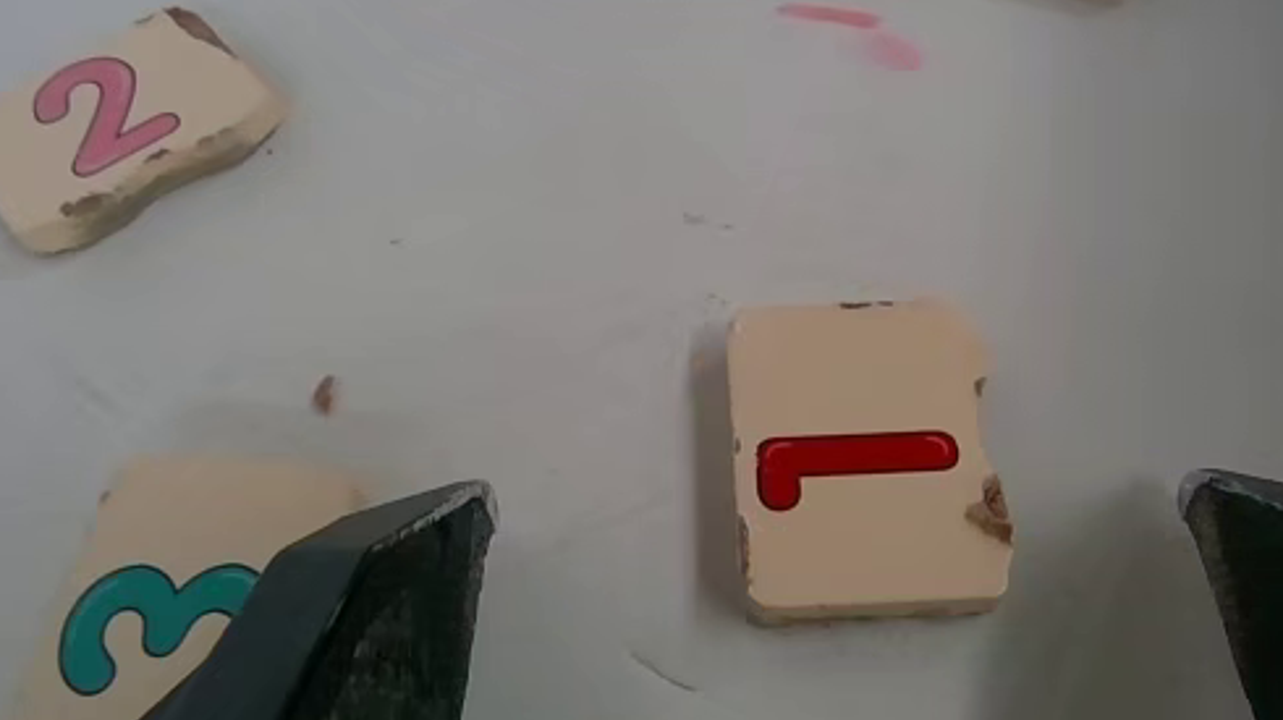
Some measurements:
1. If the tile at (870, 509) were knocked straight sideways toward the farther of the photo's left and right edges, which edge would it head for, right or left?
left
2. To centre the tile at (870, 509) in the next shot, should the wrist yaw right or left?
right
